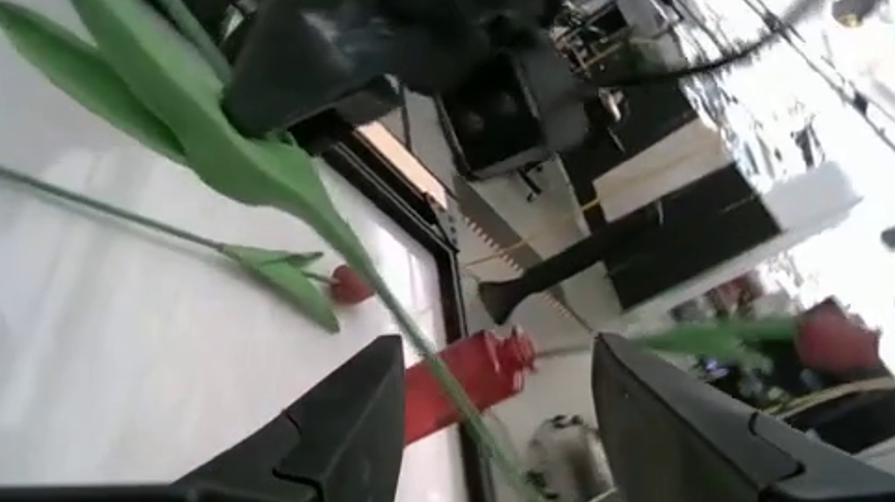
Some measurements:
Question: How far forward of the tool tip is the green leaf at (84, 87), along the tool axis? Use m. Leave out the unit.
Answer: 0.060

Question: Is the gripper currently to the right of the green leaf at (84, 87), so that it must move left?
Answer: Yes.

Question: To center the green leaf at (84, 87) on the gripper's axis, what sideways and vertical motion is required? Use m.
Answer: left 0.102 and up 0.044

